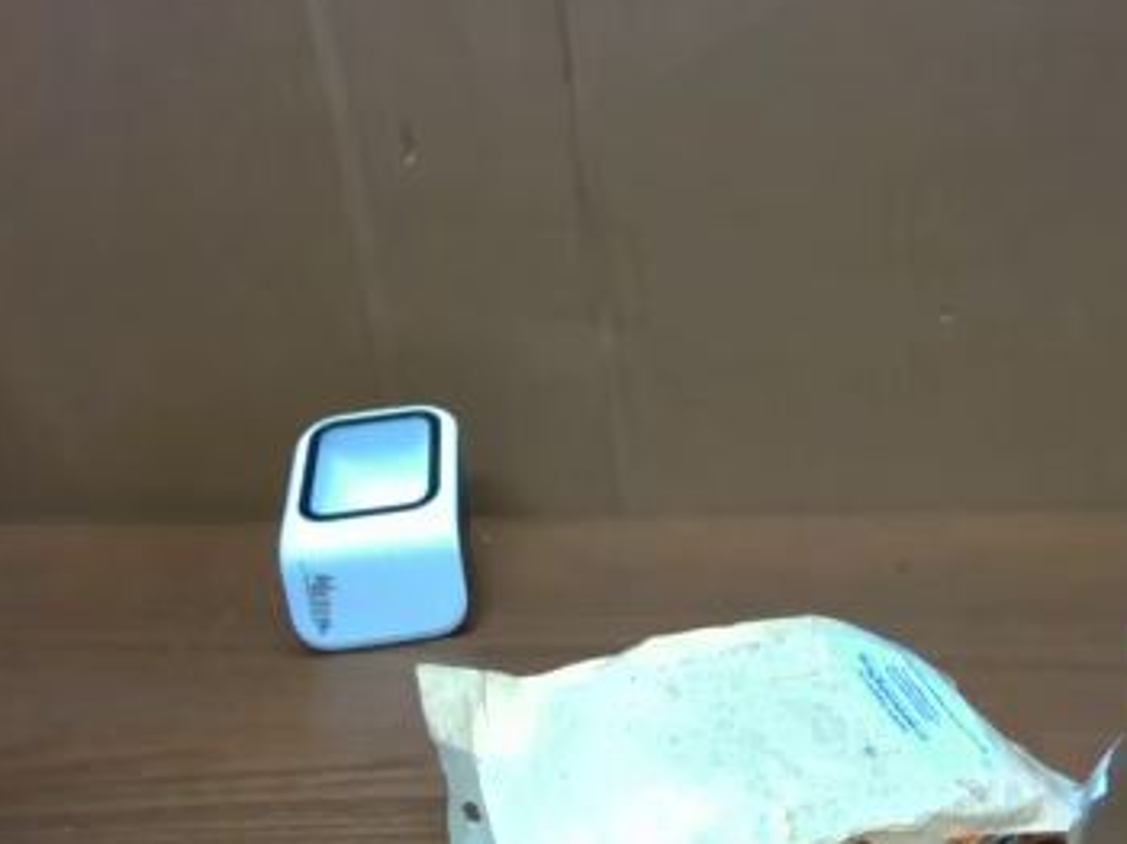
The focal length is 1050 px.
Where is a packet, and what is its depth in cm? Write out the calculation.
Position in the image: (681, 771)
Edge pixels: (451, 832), (1006, 738)
Size in pixels = sqrt((1006 - 451)^2 + (832 - 738)^2) = 563 px
True size ≈ 19.2 cm
Depth = focal length * true size / size in pixels = 1050 * 19.2 / 563 = 35.8 cm
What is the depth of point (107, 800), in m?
0.436
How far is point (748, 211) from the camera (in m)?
0.560
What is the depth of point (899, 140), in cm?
52.9
